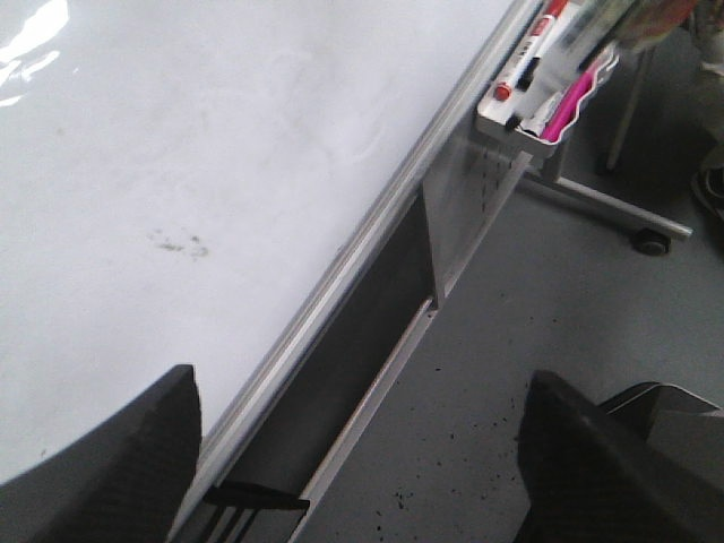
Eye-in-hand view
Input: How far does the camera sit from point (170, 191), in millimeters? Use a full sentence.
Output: The estimated depth of point (170, 191) from the camera is 273 millimeters.
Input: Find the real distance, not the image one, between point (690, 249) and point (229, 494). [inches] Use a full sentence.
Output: The distance of point (690, 249) from point (229, 494) is about 43.1 inches.
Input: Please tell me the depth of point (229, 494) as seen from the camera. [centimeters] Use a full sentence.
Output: The camera sees point (229, 494) at a depth of 43.5 centimeters.
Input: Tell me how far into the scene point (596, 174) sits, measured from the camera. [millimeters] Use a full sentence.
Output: Point (596, 174) has a depth from the camera of 1271 millimeters.
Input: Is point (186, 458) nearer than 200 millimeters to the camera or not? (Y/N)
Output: Y
